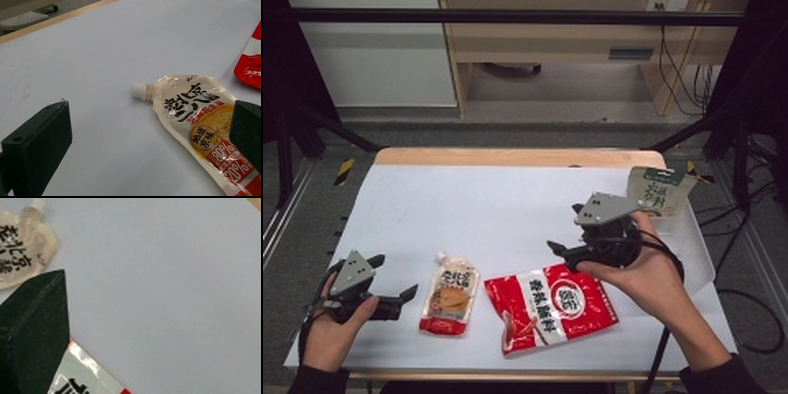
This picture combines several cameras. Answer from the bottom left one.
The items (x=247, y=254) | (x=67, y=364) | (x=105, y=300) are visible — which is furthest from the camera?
(x=247, y=254)

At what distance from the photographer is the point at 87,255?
35.9 cm

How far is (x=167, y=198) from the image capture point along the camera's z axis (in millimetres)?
434

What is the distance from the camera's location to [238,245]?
41.1cm

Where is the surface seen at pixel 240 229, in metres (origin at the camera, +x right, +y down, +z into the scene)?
(0.145, -0.087, 0.427)

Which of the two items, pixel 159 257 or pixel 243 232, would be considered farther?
pixel 243 232

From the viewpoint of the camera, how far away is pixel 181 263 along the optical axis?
0.377 metres

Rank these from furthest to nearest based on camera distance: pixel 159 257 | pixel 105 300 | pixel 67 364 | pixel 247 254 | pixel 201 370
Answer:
pixel 247 254
pixel 159 257
pixel 105 300
pixel 201 370
pixel 67 364

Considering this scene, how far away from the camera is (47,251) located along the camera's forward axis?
1.126 feet

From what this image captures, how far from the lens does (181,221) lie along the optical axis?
0.414 m

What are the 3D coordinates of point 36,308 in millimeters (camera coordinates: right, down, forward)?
(-21, 3, 79)

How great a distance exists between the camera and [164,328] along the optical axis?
1.077 ft

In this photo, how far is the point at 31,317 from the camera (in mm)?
76

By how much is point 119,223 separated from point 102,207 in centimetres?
3.1

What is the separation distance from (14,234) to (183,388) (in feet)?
0.742

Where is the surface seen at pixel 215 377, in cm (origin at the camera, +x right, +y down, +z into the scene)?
(7.8, 7.4, 30.9)

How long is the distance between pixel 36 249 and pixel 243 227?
26.2 cm

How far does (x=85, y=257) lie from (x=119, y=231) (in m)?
0.057

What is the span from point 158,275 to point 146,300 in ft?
0.118

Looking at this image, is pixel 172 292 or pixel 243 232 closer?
pixel 172 292

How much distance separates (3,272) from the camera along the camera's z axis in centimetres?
32.2

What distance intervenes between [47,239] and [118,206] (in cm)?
10.4
